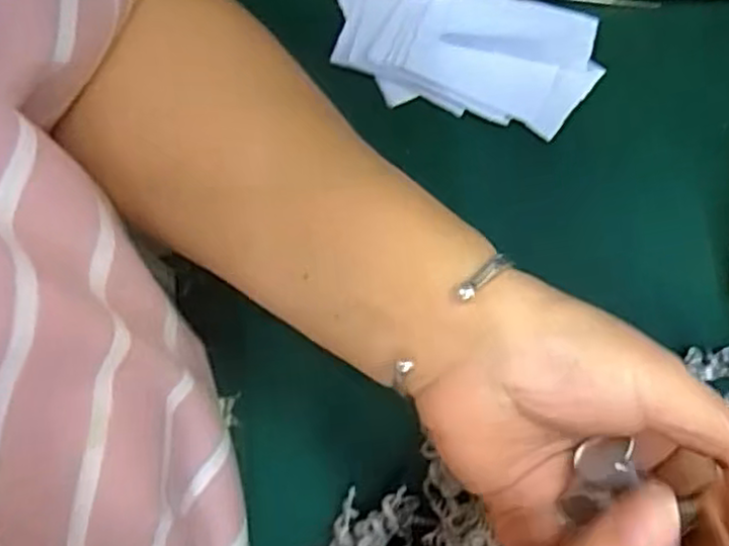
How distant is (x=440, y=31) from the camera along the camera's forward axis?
352 mm

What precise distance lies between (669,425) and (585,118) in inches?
7.49

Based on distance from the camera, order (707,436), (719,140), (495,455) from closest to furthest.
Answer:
(707,436), (495,455), (719,140)

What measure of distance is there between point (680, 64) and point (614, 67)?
1.43 inches

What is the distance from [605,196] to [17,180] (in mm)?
256

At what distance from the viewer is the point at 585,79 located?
13.57 inches

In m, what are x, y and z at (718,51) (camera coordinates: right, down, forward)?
(0.187, -0.118, 0.341)

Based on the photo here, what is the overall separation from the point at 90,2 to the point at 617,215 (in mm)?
246

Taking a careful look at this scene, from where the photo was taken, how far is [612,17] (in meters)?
0.352

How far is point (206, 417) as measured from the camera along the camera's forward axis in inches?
10.52

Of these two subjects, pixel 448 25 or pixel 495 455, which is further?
pixel 448 25

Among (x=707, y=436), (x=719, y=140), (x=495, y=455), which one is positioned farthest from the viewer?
(x=719, y=140)

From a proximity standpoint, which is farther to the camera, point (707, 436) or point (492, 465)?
point (492, 465)

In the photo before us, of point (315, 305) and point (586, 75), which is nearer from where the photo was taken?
point (315, 305)

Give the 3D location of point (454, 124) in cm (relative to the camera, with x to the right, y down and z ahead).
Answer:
(4.7, -7.7, 35.6)

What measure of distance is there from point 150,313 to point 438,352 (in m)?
0.096

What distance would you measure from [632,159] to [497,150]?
0.229ft

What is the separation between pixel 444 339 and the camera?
21.8 cm

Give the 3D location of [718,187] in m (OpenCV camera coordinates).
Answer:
(0.181, -0.044, 0.333)

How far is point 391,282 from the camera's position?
222 mm

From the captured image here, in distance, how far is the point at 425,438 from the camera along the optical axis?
31.8 cm

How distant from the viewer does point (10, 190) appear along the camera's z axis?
0.201m

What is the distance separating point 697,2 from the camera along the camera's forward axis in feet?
1.134
